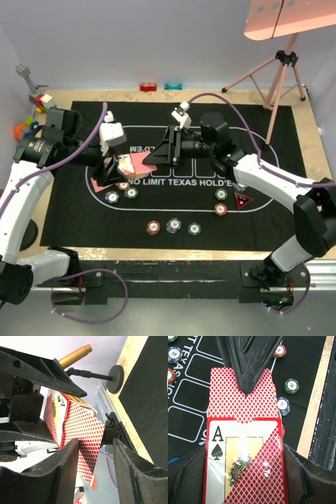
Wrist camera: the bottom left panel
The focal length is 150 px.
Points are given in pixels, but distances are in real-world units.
[INFO] the spot at pixel (125, 468) / the spot at pixel (23, 437) distance: 16 cm
[INFO] the spot at pixel (25, 364) / the spot at pixel (99, 383) distance: 59 cm
[INFO] the spot at pixel (129, 390) / the spot at pixel (12, 374) distance: 40 cm
